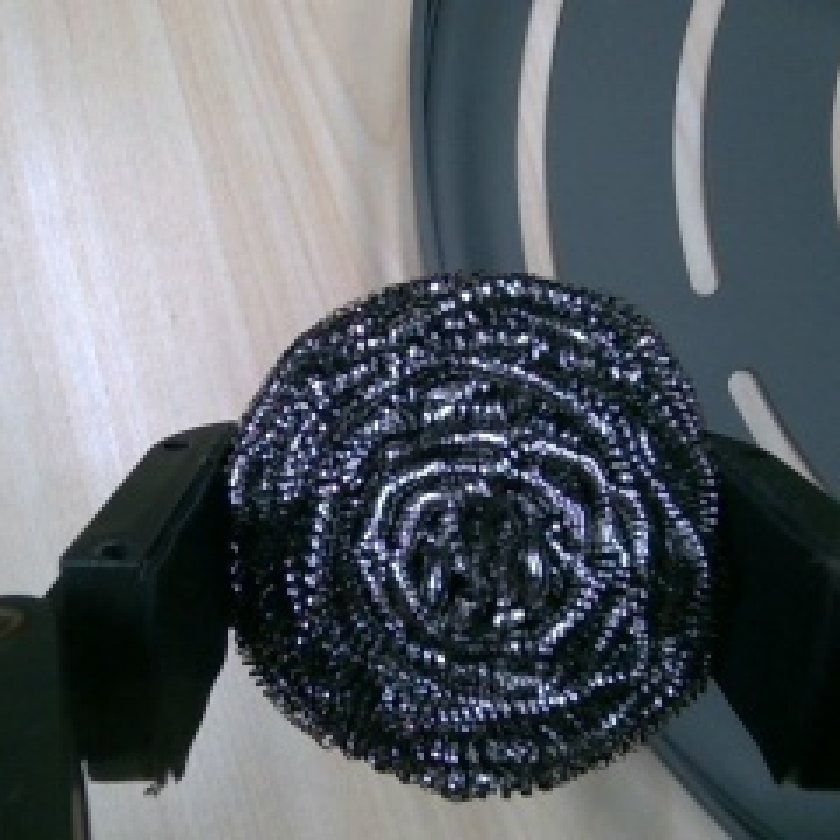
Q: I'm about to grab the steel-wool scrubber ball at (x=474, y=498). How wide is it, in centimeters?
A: approximately 4.4 cm
